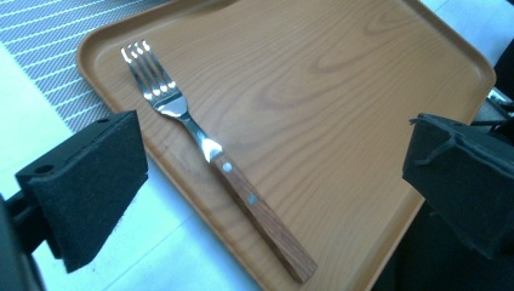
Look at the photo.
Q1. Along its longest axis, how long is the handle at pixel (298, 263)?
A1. The length of the handle at pixel (298, 263) is about 4.0 inches.

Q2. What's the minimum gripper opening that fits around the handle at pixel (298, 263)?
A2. To fit around the handle at pixel (298, 263), the fingers should spread 0.6 inches.

